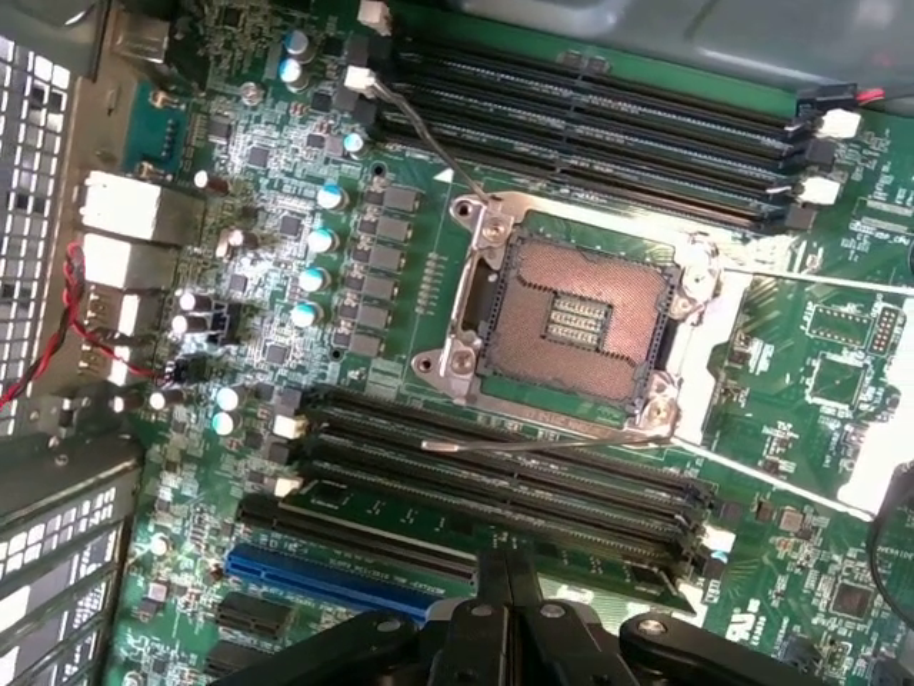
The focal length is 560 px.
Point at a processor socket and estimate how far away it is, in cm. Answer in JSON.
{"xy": [576, 322], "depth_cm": 19.7}
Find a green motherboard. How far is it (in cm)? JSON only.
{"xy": [814, 372], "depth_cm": 19.3}
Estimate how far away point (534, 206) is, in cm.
19.4
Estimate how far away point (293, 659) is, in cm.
8.7
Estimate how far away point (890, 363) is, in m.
0.19
